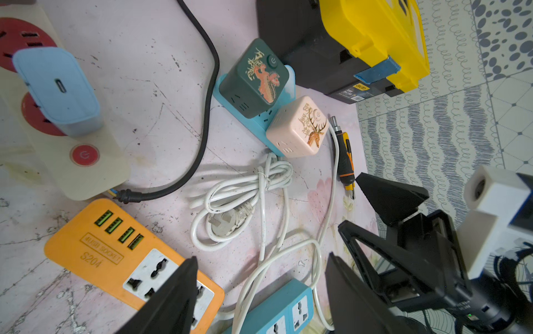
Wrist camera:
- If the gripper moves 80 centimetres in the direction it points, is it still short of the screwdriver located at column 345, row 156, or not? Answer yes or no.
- no
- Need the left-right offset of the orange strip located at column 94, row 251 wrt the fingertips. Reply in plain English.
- Roughly 13.2 centimetres left for the orange strip located at column 94, row 251.
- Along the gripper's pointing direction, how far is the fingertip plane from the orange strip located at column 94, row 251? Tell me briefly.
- 3.9 centimetres from the fingertips.
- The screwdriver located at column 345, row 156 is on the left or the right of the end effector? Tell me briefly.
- My answer: right.
